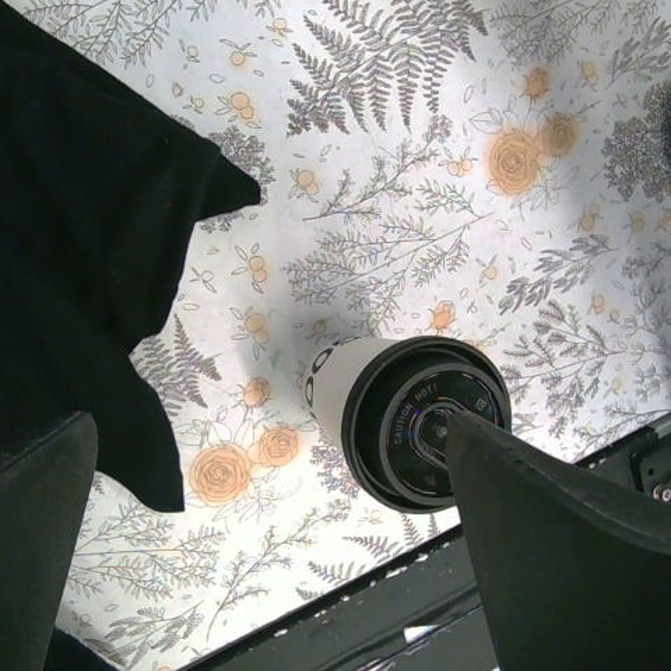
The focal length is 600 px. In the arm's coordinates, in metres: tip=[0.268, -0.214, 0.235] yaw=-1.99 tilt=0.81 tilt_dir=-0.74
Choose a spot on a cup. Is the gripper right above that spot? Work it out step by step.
Cup: at (389, 387)
Where the gripper would land: (163, 331)
Error right in the image ≈ 0.088 m
Error up in the image ≈ -0.016 m
Image right, in the arm's axes = (cos(yaw), sin(yaw)) = (cos(-1.99), sin(-1.99)) = (-0.407, -0.913)
Image up, in the arm's axes = (-sin(yaw), cos(yaw)) = (0.913, -0.407)
Move = error right × image right + error up × image up = 0.088 × (-0.407, -0.913) + (-0.016) × (0.913, -0.407) = (-0.050, -0.074) m
New position = tip + move = (0.268, -0.214) + (-0.050, -0.074) = (0.218, -0.288) m
Distance to move = √((-0.050)² + (-0.074)²) = 0.089 m
Lined up (within 0.02 m)? 0.089 ≥ 0.02, so no
